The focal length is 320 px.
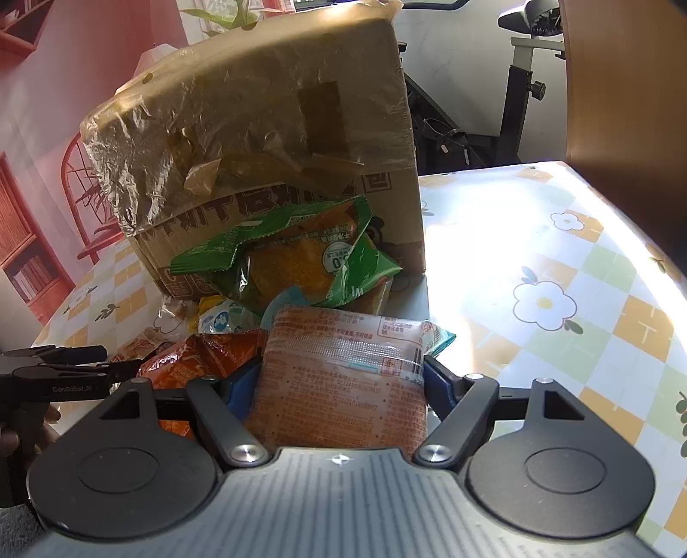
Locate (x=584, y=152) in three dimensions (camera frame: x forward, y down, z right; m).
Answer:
(0.362, -0.205, 0.381)

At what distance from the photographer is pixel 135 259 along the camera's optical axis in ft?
1.55

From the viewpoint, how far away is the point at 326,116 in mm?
194

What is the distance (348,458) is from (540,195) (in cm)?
40.6

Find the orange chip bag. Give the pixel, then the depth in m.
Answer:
[202, 356], 0.179 m

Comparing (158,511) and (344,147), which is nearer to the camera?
(158,511)

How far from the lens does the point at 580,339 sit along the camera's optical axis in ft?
0.59

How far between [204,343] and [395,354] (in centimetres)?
13.0

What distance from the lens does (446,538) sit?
1.36 inches

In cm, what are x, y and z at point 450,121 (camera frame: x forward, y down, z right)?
(92.4, -53.4, 36.4)

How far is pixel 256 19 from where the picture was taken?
0.74 metres

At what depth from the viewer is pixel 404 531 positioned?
37mm

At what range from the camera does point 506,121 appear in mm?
744

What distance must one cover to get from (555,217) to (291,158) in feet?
0.94

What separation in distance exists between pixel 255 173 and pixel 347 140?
72 mm

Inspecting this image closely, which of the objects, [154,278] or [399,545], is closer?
[399,545]

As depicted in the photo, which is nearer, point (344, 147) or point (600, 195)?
point (344, 147)

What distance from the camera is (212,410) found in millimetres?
72
